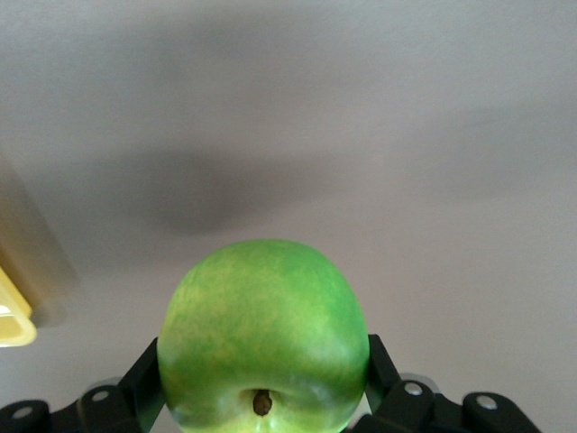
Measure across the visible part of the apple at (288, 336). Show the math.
Physical span ≈ 7.4 cm
Opposite edges: (159, 336), (367, 336)
Span in the image = 367 − 159 = 208 px
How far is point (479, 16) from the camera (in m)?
0.244
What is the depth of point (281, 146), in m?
0.301
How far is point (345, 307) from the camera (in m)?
0.126
